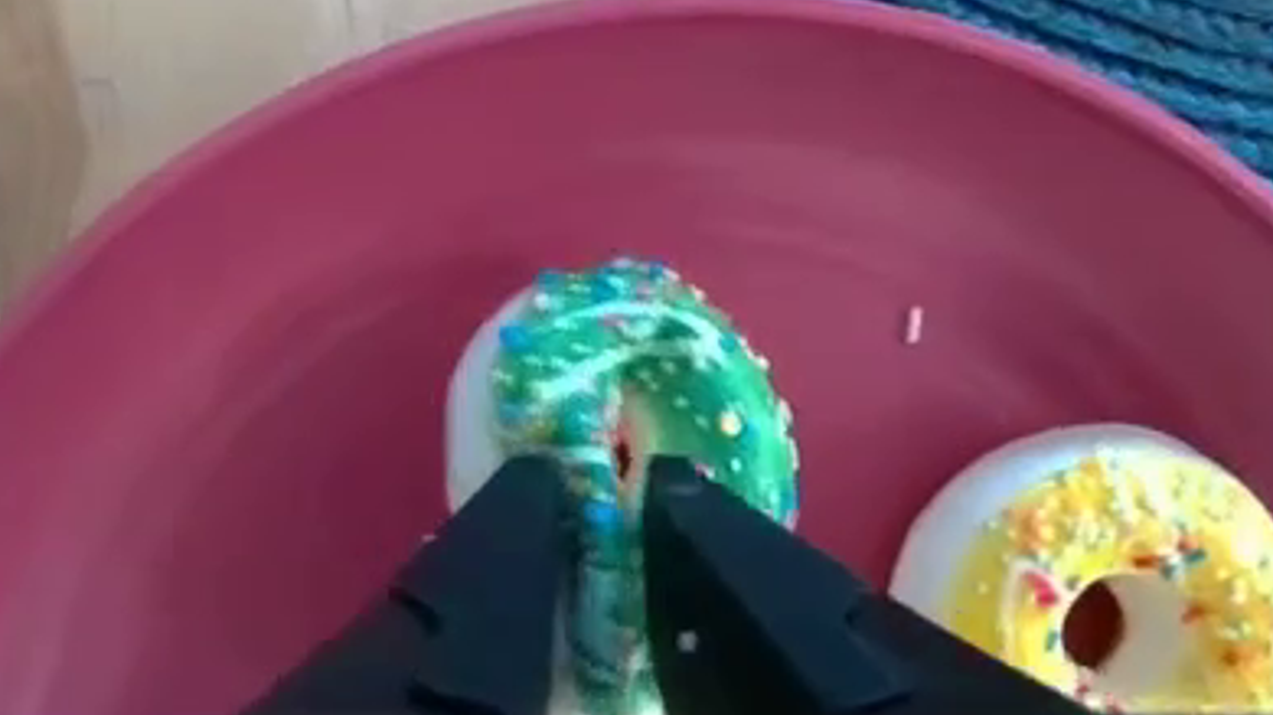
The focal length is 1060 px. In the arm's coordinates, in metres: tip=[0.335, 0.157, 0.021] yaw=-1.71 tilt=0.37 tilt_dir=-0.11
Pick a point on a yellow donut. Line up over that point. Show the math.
Yellow donut: pixel (1108, 579)
Spot straight below the gripper: (582, 469)
Error right in the image ≈ 0.057 m
Error up in the image ≈ -0.010 m
Image right, in the arm's axes = (cos(yaw), sin(yaw)) = (cos(-1.71), sin(-1.71)) = (-0.139, -0.990)
Image up, in the arm's axes = (-sin(yaw), cos(yaw)) = (0.990, -0.139)
Move = error right × image right + error up × image up = 0.057 × (-0.139, -0.990) + (-0.010) × (0.990, -0.139) = (-0.018, -0.055) m
Target = tip + move = (0.335, 0.157) + (-0.018, -0.055) = (0.317, 0.102) m
Distance to move = √((-0.018)² + (-0.055)²) = 0.058 m
Lined up already (within 0.02 m)? 0.058 ≥ 0.02, so no
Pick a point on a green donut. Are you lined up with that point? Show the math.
Green donut: pixel (618, 409)
Spot straight below the gripper: (582, 469)
Error right in the image ≈ 0.002 m
Error up in the image ≈ 0.009 m
Image right, in the arm's axes = (cos(yaw), sin(yaw)) = (cos(-1.71), sin(-1.71)) = (-0.139, -0.990)
Image up, in the arm's axes = (-sin(yaw), cos(yaw)) = (0.990, -0.139)
Move = error right × image right + error up × image up = 0.002 × (-0.139, -0.990) + 0.009 × (0.990, -0.139) = (0.009, -0.003) m
Target = tip + move = (0.335, 0.157) + (0.009, -0.003) = (0.344, 0.154) m
Distance to move = √(0.009² + (-0.003)²) = 0.009 m
Lined up (within 0.02 m)? 0.009 < 0.02, so yes
